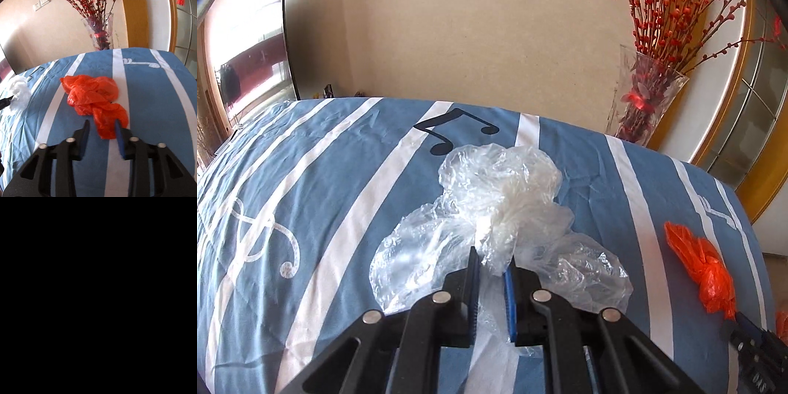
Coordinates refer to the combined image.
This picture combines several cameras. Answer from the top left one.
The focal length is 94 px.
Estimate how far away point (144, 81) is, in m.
0.174
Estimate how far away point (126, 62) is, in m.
0.230
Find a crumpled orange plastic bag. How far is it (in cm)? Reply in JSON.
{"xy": [93, 98], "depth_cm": 13.2}
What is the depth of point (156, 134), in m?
0.106
